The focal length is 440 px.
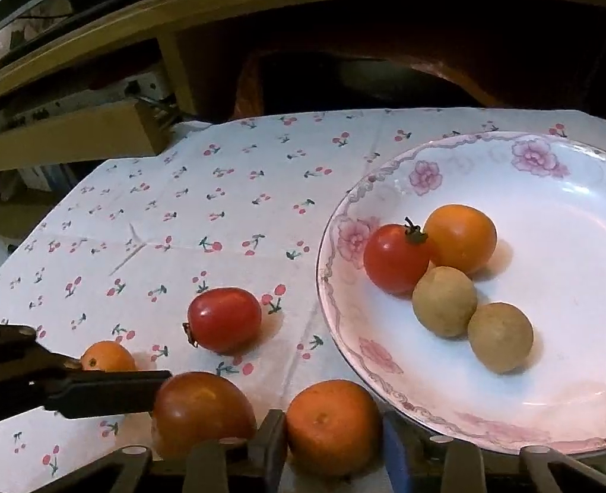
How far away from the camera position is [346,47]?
1.198ft

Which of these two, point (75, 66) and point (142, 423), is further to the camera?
point (75, 66)

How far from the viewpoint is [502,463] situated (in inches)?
3.14

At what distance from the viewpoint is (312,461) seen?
0.442 ft

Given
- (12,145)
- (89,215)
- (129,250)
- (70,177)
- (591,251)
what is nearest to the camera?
(591,251)

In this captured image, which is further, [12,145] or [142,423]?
[12,145]

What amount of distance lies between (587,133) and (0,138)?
65.6cm

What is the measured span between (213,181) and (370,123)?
12.3 cm

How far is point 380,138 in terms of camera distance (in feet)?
1.00

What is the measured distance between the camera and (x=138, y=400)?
0.512ft

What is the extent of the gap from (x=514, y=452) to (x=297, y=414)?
7.2 cm

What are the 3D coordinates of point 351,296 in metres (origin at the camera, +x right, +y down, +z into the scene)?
(0.020, 0.020, 0.177)

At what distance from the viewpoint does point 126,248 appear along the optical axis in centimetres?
28.5

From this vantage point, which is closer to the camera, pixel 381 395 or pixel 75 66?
pixel 381 395

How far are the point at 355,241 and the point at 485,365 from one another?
0.262ft

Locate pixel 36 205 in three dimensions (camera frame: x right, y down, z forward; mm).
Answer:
(-496, -94, 713)

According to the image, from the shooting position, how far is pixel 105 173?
0.39m

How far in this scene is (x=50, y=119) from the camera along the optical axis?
1.406 ft

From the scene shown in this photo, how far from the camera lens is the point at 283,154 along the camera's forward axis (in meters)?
0.32

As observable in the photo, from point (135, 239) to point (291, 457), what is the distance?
7.70 inches

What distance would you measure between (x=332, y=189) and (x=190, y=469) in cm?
21.5

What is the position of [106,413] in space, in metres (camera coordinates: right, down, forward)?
(-0.076, 0.060, 0.146)

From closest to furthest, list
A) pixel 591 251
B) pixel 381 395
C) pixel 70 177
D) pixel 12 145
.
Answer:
1. pixel 381 395
2. pixel 591 251
3. pixel 12 145
4. pixel 70 177
